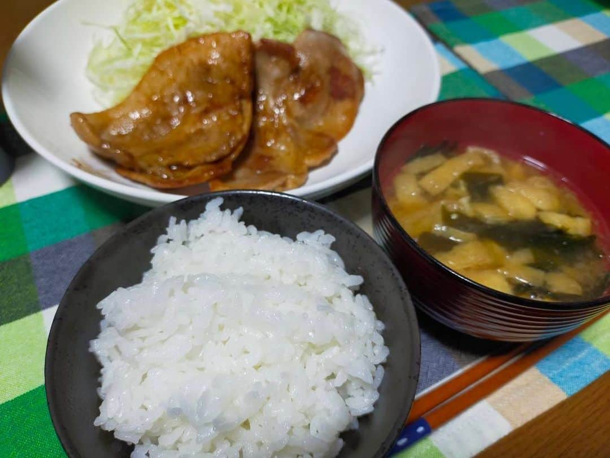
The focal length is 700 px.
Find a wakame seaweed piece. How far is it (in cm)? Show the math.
Position in the image: (518, 233)
Edges: (482, 235), (560, 233)
Apparent size = sqrt((560 - 482)^2 + (235 - 233)^2) = 78 px
Real size ≈ 2.9 cm
Depth = focal length * real size / apparent size = 700 * 2.9 / 78 = 26.0 cm
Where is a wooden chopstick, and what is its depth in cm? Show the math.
Position in the image: (499, 379)
Edges: (428, 422), (605, 314)
Apparent size = sqrt((605 - 428)^2 + (422 - 314)^2) = 207 px
Real size ≈ 7.3 cm
Depth = focal length * real size / apparent size = 700 * 7.3 / 207 = 24.7 cm
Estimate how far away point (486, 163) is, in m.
0.284
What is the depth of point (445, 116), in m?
0.278
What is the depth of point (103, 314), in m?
0.225
